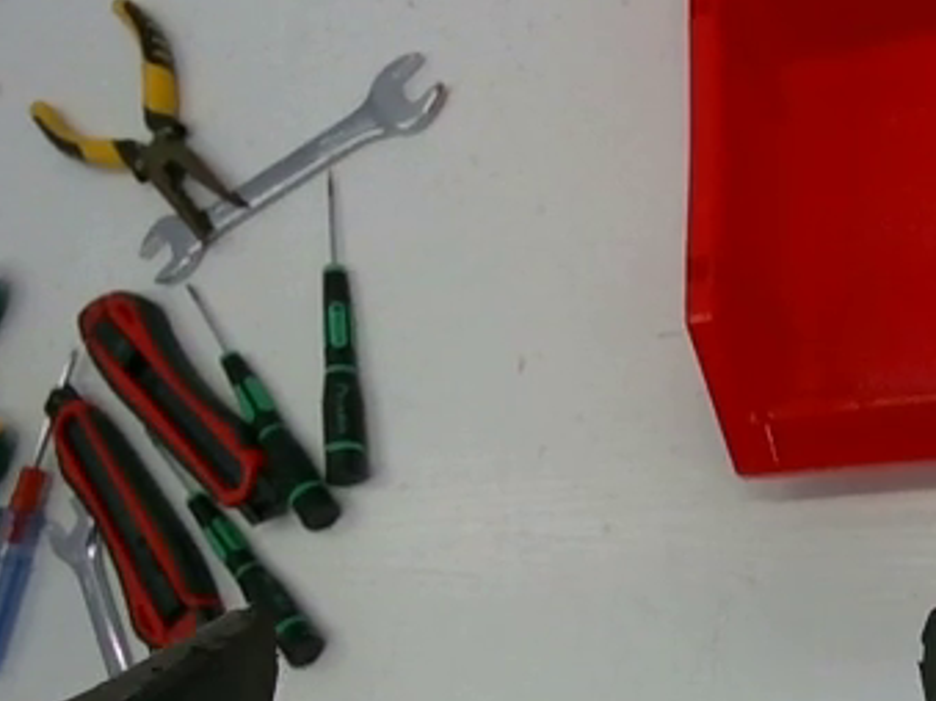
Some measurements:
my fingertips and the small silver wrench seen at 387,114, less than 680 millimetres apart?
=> yes
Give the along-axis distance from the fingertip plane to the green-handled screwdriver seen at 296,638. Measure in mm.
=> 161 millimetres
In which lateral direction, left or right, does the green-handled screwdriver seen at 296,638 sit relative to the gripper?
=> left
